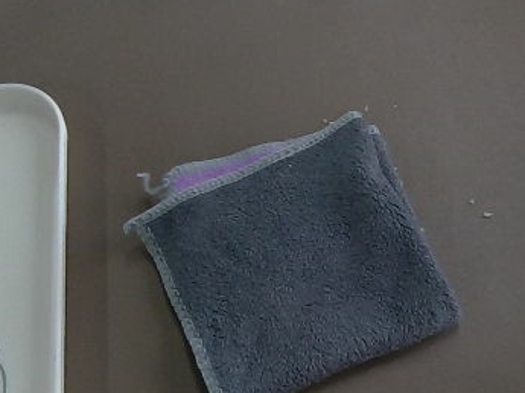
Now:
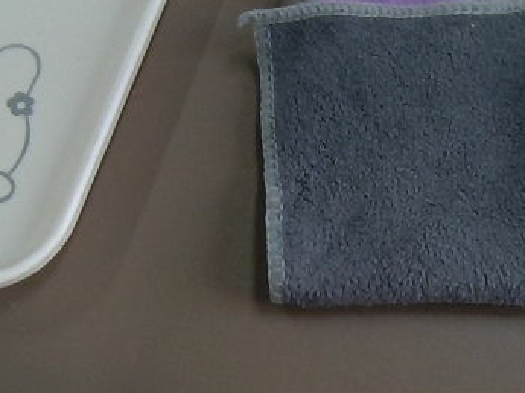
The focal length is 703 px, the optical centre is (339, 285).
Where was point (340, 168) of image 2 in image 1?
[235, 305]
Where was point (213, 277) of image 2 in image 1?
out of view
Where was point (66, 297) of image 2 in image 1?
out of view
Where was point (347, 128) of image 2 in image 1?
[230, 275]
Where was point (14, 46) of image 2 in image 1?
out of view
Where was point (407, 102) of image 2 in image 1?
[264, 239]
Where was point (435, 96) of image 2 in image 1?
[283, 227]
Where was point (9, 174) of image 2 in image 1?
out of view
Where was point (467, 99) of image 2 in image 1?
[305, 220]
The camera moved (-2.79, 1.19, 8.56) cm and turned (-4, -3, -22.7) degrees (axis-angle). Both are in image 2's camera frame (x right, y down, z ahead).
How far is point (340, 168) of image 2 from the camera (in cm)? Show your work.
Match in image 1: (235, 305)
Lens distortion: small
With the camera's turn undone = (235, 305) rotated by (4, 3, 22.7) degrees = (281, 223)
Parallax in x = 281 − 340 = -59 px
Pixels from centre = 281 − 339 = -58 px
Depth = (focal length × move right − pixels from centre × move ahead) ÷ parallax = (703 × (-2.79) − (-58) × 8.56) ÷ (-59) = (-1961.37 − (-496.48)) ÷ (-59) = -1464.89 ÷ (-59) = 24.8 cm
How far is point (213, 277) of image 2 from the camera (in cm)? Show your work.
Match in image 1: out of view, so can't triangulate
Depth by eye ≈ 24.9 cm
